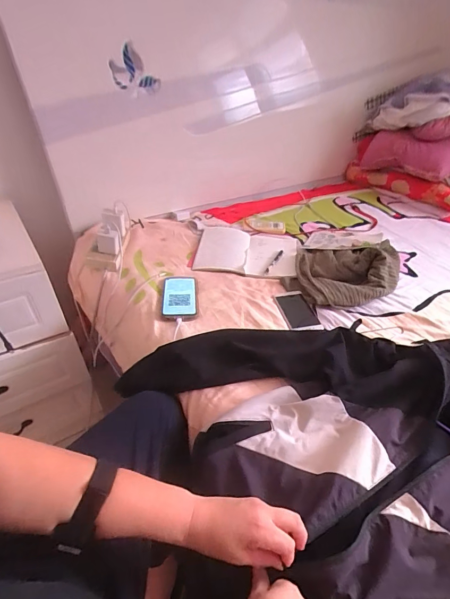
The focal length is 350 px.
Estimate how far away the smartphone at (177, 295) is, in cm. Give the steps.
Edge pixels: (178, 277), (178, 318)
True size parallel to the image plane: about 9.5 cm
Apparent size = 318 - 277 = 41 px
Depth = focal length * true size / apparent size = 350 * 9.5 / 41 = 81.1 cm
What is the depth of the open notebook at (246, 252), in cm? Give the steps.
Edge pixels: (197, 247), (295, 258)
True size parallel to the image plane: about 27.7 cm
Apparent size = sqrt((295 - 197)^2 + (258 - 247)^2) = 99 px
Depth = focal length * true size / apparent size = 350 * 27.7 / 99 = 97.9 cm
